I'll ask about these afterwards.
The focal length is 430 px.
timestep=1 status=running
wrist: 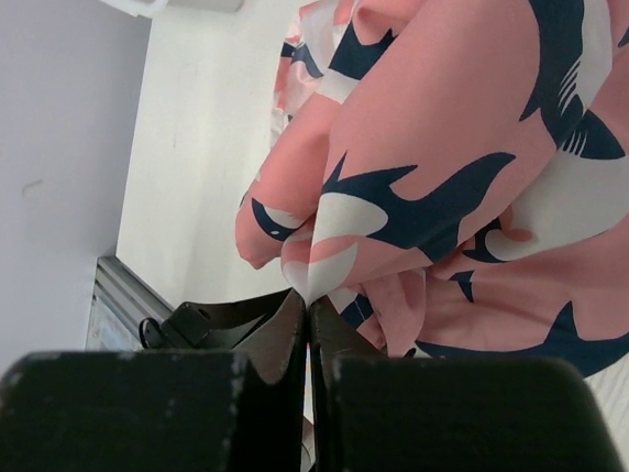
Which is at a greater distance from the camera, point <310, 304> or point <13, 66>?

point <13, 66>

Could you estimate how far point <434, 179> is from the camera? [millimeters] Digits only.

127

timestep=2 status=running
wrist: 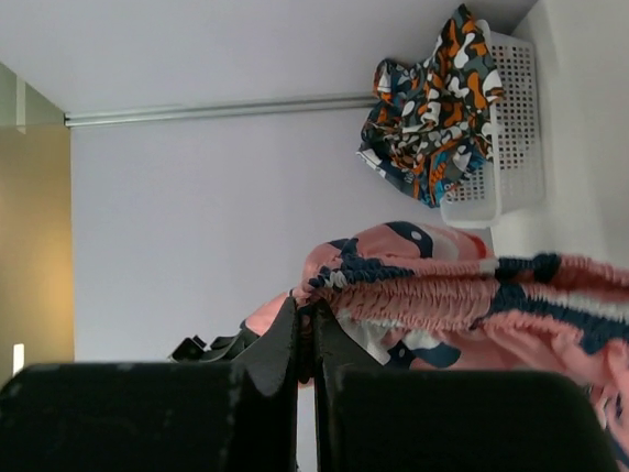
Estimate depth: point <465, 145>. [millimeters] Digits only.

924

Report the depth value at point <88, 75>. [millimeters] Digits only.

814

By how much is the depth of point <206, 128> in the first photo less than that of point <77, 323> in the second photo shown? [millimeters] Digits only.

428

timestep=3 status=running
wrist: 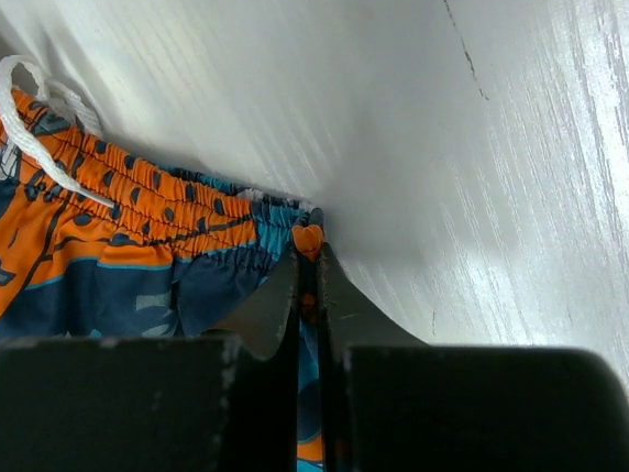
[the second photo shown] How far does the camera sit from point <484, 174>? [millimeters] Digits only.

943

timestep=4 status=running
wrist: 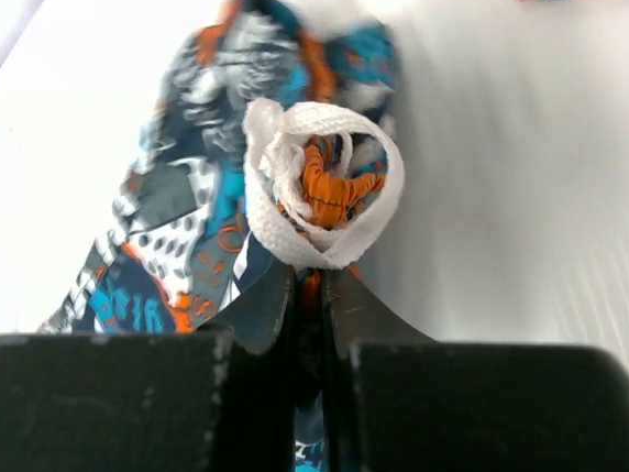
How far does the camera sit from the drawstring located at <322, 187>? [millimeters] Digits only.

126

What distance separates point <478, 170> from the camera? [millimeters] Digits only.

210

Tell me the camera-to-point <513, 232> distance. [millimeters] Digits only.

199

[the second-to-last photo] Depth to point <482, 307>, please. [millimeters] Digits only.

156

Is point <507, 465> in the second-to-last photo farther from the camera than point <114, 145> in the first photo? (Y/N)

N

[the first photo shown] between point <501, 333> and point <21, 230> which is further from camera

point <21, 230>

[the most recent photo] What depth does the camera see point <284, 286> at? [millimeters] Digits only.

107

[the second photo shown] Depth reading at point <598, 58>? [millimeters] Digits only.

602

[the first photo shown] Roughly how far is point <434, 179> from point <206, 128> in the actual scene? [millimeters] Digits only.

444

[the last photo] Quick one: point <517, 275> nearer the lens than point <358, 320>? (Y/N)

N

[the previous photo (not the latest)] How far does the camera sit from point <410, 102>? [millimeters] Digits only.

128

